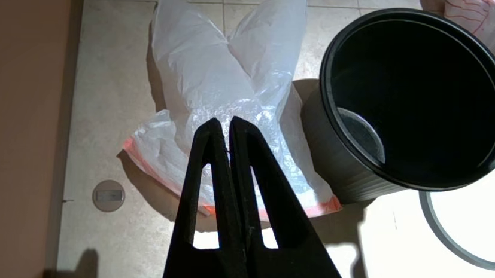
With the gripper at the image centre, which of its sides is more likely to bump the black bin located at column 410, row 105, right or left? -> right
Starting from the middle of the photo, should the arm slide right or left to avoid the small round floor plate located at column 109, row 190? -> right
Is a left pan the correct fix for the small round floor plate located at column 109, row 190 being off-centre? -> yes
